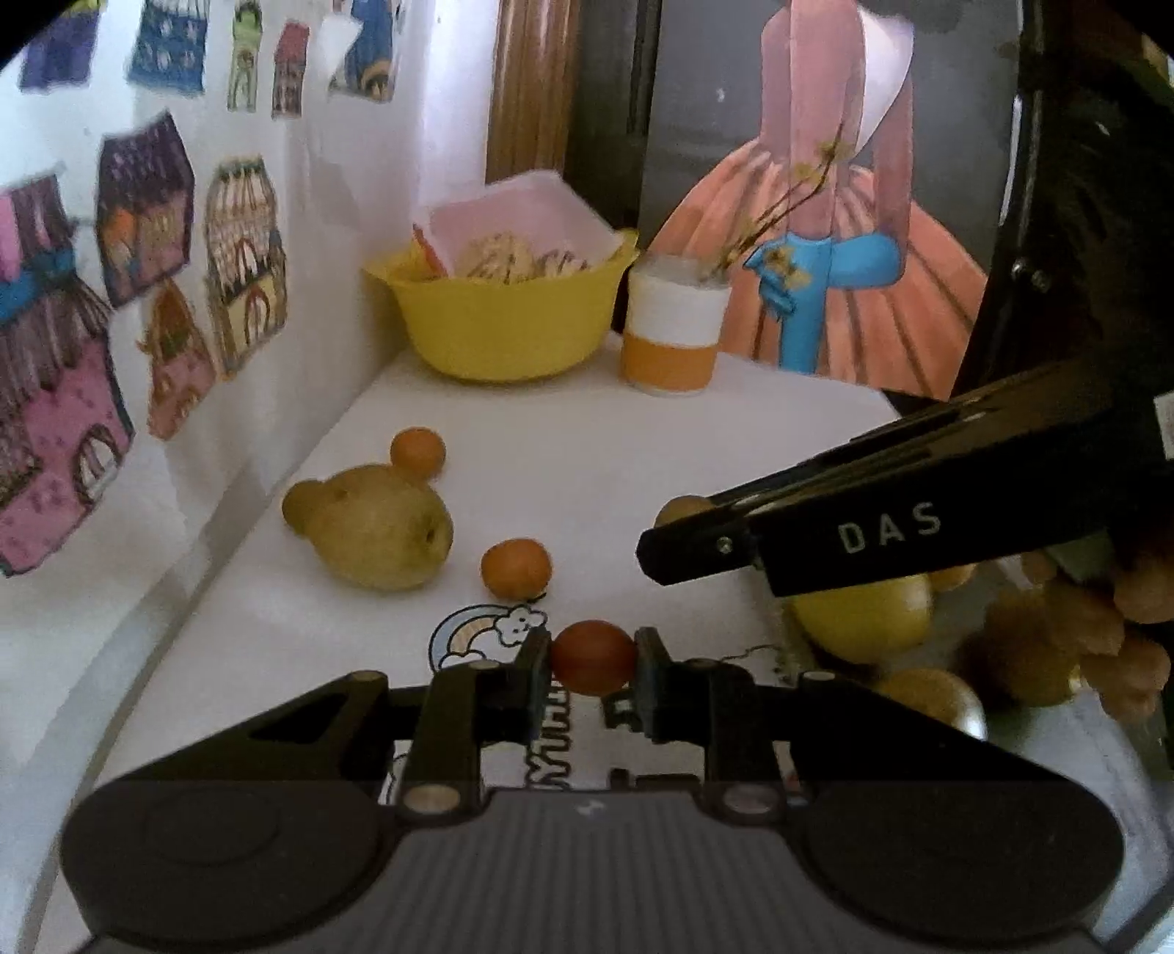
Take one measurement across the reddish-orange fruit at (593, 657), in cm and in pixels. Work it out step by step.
Actual size ≈ 2.0 cm
Opposite edges: (593, 620), (593, 696)
Size in the image = 696 - 620 = 76 px
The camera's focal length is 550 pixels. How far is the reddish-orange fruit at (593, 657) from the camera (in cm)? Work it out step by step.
Distance from the camera = focal length * actual size / size in the image = 550 * 2.0 / 76 = 14.5 cm
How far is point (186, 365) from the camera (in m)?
0.166
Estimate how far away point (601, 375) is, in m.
0.451
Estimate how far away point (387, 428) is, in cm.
34.6
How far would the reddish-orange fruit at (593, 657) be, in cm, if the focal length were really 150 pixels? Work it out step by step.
Distance from the camera = focal length * actual size / size in the image = 150 * 2.0 / 76 = 3.9 cm
